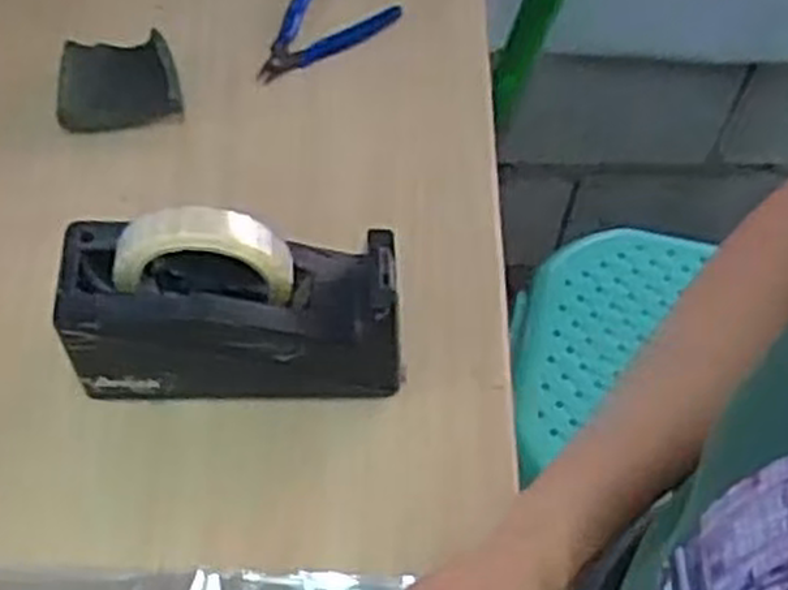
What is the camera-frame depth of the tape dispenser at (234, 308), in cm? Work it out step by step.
Edge pixels: (53, 310), (400, 310)
Real span across the line of sight ≈ 21.5 cm
Span in the image = 400 - 53 = 347 px
Focal length ≈ 990 px
Depth = focal length * real span / span in the image = 990 * 21.5 / 347 = 61.3 cm
